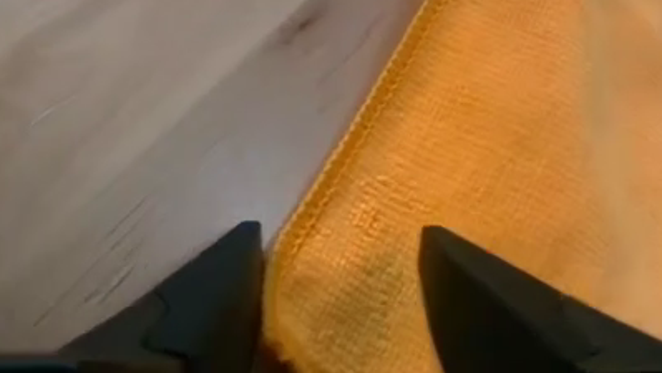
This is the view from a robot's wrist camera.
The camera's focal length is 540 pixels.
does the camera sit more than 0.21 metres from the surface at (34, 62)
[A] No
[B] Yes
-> [A]
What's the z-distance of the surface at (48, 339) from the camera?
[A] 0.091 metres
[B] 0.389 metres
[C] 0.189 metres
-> [A]
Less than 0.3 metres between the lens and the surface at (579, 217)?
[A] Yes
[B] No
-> [A]
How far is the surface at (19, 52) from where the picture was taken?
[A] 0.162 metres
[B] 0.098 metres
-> [B]
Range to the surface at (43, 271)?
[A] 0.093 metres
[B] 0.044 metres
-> [A]
